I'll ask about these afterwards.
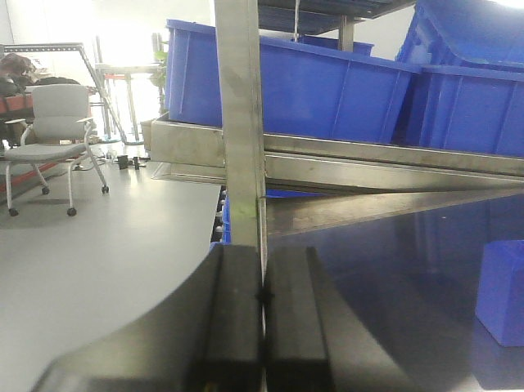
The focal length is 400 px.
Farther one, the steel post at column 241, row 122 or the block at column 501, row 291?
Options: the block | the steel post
the steel post
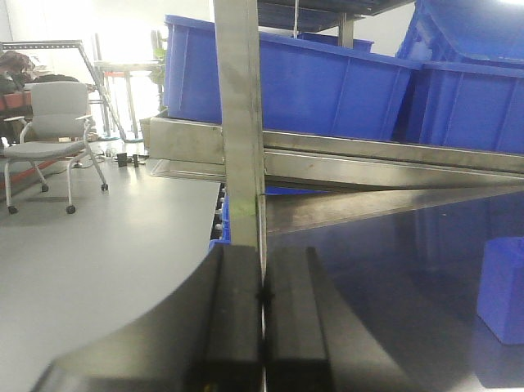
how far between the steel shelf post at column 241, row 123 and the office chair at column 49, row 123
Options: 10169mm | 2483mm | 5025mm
2483mm
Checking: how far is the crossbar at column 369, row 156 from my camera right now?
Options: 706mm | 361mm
706mm
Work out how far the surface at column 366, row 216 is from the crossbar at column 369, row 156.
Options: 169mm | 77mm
169mm
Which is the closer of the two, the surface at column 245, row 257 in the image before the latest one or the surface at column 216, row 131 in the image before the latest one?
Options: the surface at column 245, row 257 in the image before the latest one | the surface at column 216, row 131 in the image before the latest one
the surface at column 245, row 257 in the image before the latest one
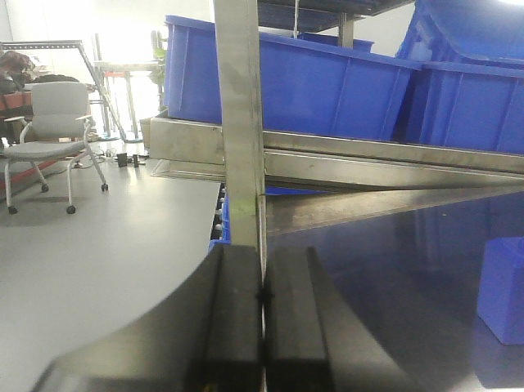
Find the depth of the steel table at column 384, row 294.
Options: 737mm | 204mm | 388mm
388mm
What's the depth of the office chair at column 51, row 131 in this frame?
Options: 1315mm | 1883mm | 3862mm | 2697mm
2697mm
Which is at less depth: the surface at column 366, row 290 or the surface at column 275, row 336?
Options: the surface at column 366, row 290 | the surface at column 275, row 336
the surface at column 275, row 336
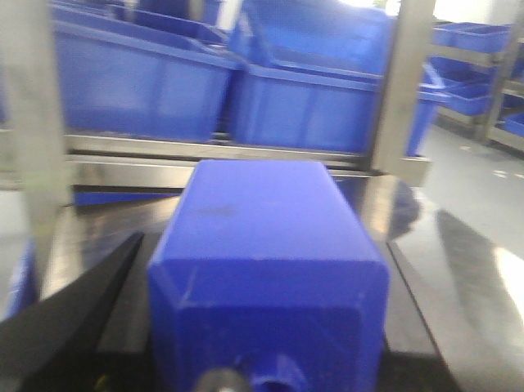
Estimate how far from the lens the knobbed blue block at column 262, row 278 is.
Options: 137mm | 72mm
72mm
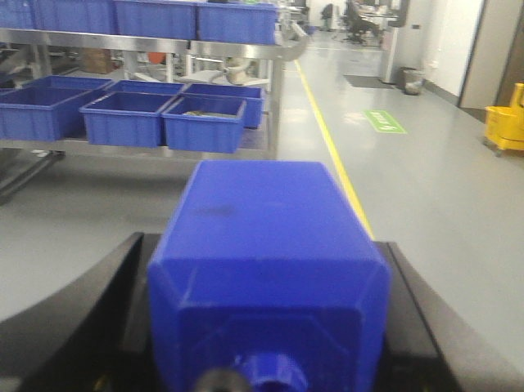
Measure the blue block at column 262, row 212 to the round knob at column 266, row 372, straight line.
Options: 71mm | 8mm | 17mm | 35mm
35mm
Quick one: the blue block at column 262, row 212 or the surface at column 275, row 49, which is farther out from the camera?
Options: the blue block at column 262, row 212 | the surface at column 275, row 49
the surface at column 275, row 49
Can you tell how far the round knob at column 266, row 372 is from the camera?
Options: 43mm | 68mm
68mm
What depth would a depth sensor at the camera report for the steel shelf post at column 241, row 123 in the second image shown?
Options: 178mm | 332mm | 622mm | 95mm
622mm
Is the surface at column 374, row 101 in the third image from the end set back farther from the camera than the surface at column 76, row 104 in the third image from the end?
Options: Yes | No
No
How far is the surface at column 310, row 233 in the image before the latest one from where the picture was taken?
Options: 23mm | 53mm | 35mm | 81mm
81mm
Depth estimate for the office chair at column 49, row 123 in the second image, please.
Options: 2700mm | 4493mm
2700mm
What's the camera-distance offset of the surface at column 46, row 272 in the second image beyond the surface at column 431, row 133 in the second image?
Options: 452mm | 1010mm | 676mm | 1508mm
1010mm
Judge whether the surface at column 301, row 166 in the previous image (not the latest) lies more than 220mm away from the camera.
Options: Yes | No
No
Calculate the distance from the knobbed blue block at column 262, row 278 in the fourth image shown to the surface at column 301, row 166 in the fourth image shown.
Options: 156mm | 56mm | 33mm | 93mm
56mm
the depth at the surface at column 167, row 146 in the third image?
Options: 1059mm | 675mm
675mm
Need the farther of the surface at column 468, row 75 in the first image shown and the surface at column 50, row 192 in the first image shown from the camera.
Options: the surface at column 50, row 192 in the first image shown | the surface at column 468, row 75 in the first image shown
the surface at column 50, row 192 in the first image shown
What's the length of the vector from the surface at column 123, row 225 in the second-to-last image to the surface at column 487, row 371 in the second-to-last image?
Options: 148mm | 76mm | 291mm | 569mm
569mm
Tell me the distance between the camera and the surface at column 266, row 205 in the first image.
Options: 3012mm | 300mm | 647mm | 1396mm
647mm
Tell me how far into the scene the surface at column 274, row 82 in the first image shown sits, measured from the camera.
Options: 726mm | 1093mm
726mm
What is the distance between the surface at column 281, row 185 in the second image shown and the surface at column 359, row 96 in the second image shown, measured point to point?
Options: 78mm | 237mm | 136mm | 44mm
237mm
